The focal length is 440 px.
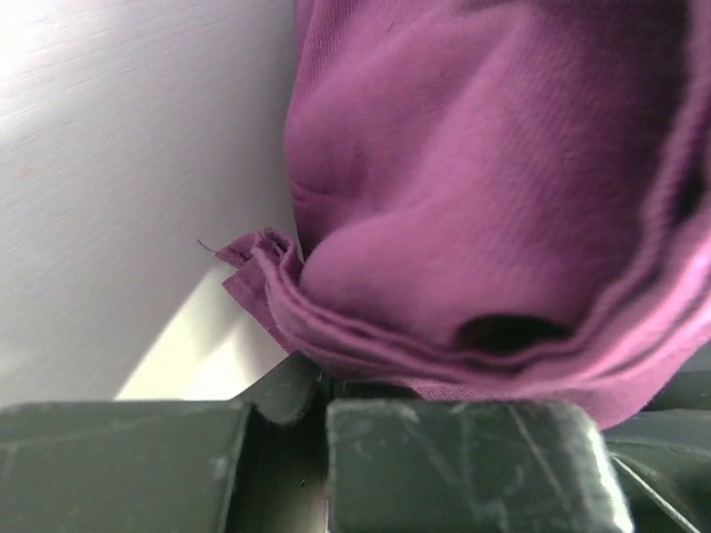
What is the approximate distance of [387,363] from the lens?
3.37 inches

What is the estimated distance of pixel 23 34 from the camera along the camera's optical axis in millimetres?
82

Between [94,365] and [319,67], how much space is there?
100 millimetres

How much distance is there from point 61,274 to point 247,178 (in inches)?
3.11

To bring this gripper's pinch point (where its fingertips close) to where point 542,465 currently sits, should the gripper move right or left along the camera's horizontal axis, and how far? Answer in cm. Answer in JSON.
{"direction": "right", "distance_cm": 1.9}

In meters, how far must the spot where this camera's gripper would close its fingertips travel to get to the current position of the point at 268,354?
0.077

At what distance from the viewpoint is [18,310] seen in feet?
0.297

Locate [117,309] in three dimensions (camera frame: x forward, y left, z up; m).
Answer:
(0.116, 0.065, -0.010)

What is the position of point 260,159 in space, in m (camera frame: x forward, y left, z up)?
(0.171, 0.039, 0.045)

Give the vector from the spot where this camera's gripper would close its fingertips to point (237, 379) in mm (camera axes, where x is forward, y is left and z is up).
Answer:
(38, 47, -30)

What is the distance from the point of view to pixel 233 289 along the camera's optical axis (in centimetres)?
16.6

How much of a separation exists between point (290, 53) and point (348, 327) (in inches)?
5.28

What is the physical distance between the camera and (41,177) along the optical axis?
90mm

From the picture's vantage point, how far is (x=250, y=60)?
150 mm

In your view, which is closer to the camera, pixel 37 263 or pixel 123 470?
pixel 123 470

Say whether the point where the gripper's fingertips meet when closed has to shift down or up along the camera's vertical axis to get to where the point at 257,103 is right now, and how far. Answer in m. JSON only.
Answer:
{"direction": "up", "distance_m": 0.079}

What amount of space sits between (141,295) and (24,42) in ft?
0.215

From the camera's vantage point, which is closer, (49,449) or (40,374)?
(49,449)

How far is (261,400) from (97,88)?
0.262ft

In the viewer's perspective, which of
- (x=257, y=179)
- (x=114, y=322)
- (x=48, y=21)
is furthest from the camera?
(x=257, y=179)

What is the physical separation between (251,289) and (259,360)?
0.167 ft

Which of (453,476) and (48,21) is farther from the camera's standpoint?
(48,21)

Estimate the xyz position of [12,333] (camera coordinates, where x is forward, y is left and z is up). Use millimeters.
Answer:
(91, 73, -13)

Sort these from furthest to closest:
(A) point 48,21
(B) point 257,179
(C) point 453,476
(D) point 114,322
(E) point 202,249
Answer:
(B) point 257,179 → (E) point 202,249 → (D) point 114,322 → (A) point 48,21 → (C) point 453,476

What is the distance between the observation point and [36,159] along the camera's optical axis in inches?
3.46

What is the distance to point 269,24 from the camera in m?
0.157

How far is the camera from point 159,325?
0.134 meters
